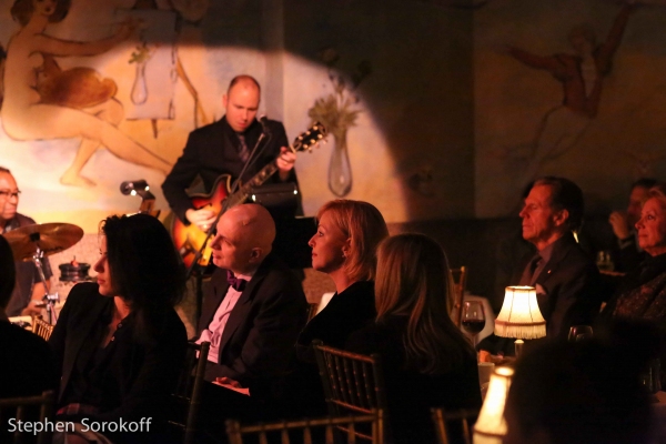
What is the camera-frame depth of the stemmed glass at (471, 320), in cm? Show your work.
Edges: (474, 300), (474, 346)
Actual size across the view ~ 18.0 cm
Size in the image = 346 - 300 = 46 px
Focal length ~ 1580 px
Distance = focal length * actual size / size in the image = 1580 * 18.0 / 46 = 618.3 cm
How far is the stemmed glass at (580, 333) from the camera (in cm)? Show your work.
Edges: (568, 333), (592, 332)
Actual size across the view ~ 8.5 cm
Size in the image = sqrt((592 - 568)**2 + (333 - 332)**2) = 24 px
Distance = focal length * actual size / size in the image = 1580 * 8.5 / 24 = 559.6 cm
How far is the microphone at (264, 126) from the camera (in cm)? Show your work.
Edges: (261, 114), (267, 135)
Actual size across the view ~ 16.8 cm
Size in the image = sqrt((267 - 261)**2 + (135 - 114)**2) = 22 px
Distance = focal length * actual size / size in the image = 1580 * 16.8 / 22 = 1206.5 cm
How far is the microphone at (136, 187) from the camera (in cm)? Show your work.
Edges: (119, 188), (149, 188)
Actual size across the view ~ 19.2 cm
Size in the image = 149 - 119 = 30 px
Distance = focal length * actual size / size in the image = 1580 * 19.2 / 30 = 1011.2 cm
